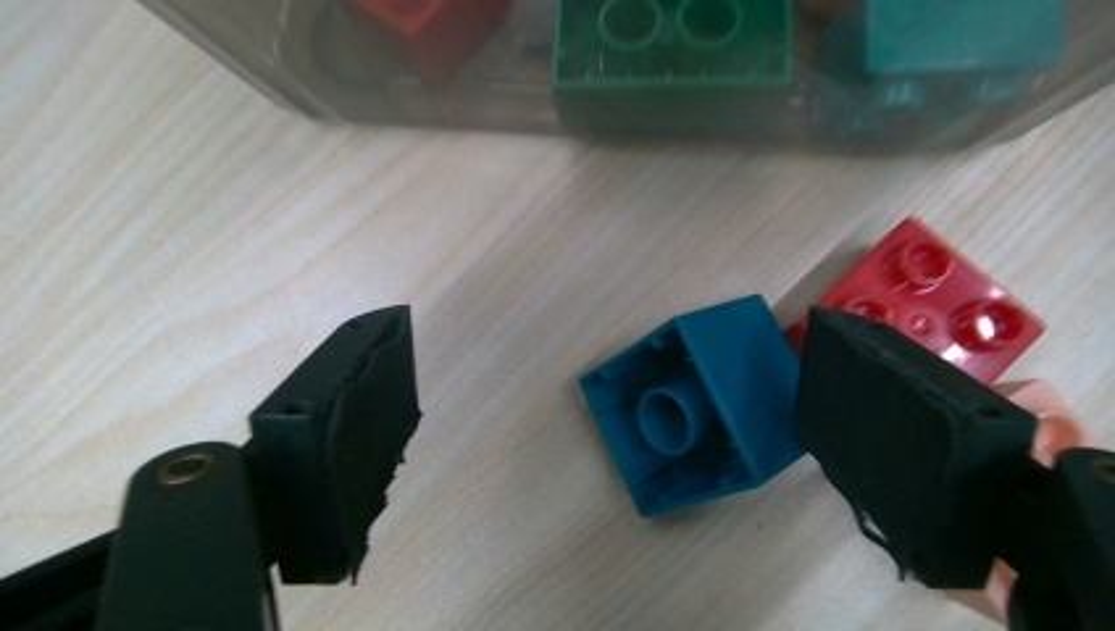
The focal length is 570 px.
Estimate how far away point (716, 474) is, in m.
0.107
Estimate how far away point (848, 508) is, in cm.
12.0
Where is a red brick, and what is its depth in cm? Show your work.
Location: (942, 298)
Edges: (862, 256), (1003, 371)
Span in the image = √((1003 − 862)² + (371 − 256)²) = 182 px
Actual span ≈ 3.2 cm
Distance = focal length × actual span / span in the image = 570 × 3.2 / 182 = 10.0 cm
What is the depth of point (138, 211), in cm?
15.6
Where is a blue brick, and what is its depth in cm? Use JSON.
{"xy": [690, 406], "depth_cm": 10.5}
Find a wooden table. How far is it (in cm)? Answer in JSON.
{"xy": [264, 264], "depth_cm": 14.8}
